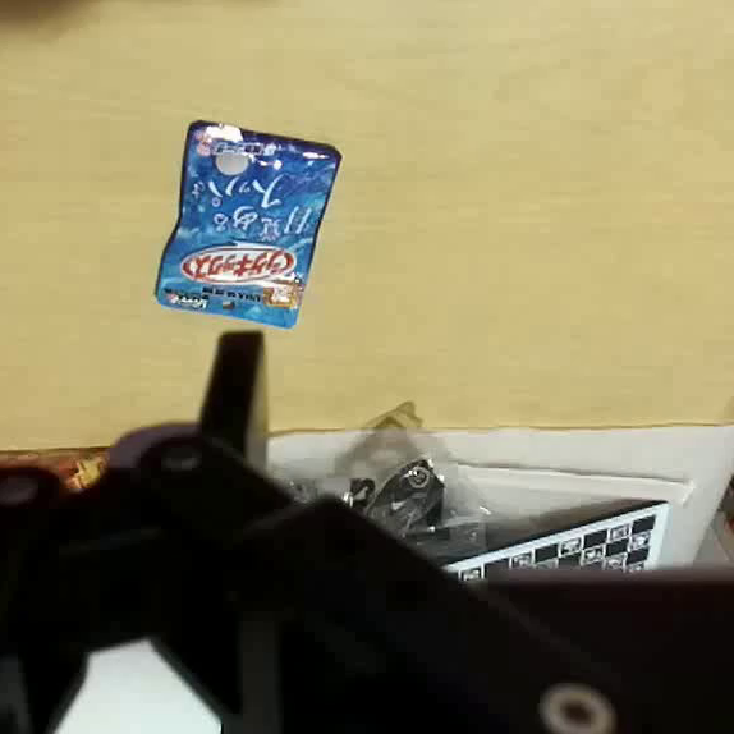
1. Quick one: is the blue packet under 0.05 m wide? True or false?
false
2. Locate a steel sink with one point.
can't see any steel sink
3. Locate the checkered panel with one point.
x=588, y=544
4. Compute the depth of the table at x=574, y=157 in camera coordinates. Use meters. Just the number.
0.543
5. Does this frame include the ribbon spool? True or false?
false
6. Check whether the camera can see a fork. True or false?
false
